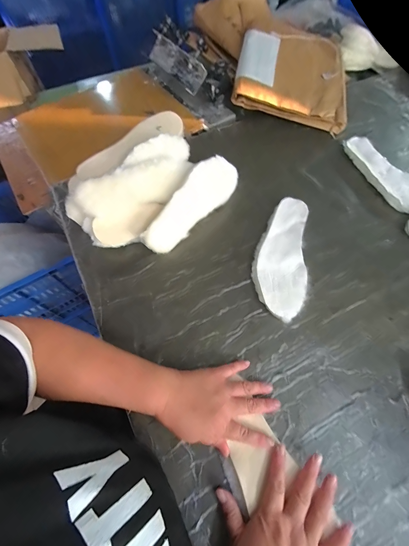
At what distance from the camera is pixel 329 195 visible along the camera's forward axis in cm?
54.6

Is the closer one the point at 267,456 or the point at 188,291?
the point at 267,456

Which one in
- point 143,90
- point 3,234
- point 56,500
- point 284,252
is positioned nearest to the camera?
point 56,500

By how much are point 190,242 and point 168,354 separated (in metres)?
0.21

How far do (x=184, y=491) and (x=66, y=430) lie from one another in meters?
0.20

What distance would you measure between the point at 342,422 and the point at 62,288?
0.80 meters

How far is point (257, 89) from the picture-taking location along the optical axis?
59.0 cm

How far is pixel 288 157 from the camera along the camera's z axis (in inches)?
23.29

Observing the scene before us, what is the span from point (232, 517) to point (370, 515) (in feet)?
0.59

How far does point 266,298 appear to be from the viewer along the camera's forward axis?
42.6 centimetres

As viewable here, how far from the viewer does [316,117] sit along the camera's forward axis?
1.977 ft

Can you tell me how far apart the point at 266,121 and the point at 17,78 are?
789 millimetres

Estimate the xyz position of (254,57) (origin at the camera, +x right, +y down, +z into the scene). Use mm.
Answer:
(132, -561, 646)

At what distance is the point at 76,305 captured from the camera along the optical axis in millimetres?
894

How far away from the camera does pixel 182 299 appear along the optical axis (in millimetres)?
439

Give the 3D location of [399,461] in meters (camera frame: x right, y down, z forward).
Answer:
(0.267, 0.258, 0.340)

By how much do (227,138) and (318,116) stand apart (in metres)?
0.23

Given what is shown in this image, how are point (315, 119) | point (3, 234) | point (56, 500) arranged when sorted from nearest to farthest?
1. point (56, 500)
2. point (315, 119)
3. point (3, 234)

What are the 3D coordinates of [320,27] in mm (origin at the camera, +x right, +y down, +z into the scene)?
(379, -801, 810)

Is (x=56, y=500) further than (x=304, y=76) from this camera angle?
No

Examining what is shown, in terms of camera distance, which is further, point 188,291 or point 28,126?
point 28,126

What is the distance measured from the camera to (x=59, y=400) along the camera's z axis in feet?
0.97

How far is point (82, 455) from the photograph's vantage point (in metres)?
0.21
